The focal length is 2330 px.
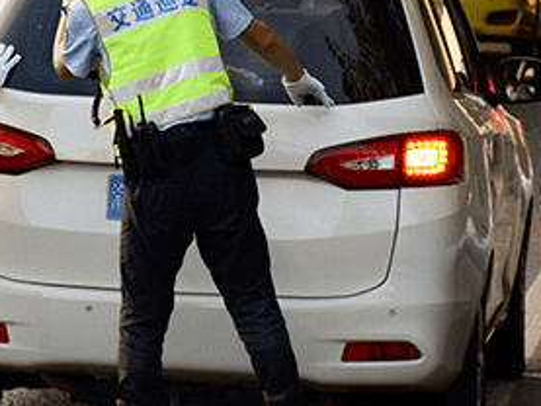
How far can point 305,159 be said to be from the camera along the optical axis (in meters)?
6.46

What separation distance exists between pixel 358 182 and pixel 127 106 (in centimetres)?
71

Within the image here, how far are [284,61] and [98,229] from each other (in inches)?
28.3

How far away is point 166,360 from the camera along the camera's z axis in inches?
256

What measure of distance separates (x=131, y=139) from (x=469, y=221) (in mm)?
1096

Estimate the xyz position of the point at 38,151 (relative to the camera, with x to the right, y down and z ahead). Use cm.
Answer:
(-65, -15, 654)

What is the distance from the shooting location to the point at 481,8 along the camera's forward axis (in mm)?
19366

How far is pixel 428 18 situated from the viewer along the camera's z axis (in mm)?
7090

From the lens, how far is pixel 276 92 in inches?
261

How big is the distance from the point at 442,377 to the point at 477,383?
34 cm

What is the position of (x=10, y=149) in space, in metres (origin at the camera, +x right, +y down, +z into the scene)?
(-0.74, -0.15, 6.58)

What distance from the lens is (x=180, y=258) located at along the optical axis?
20.5 ft

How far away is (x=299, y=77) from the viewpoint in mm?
6372

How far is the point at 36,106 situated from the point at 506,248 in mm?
1823

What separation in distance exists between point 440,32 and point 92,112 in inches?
53.6

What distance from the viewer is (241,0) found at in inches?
266

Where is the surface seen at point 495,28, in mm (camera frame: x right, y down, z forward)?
(1853, -1447, 19423)

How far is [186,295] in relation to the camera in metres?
6.51
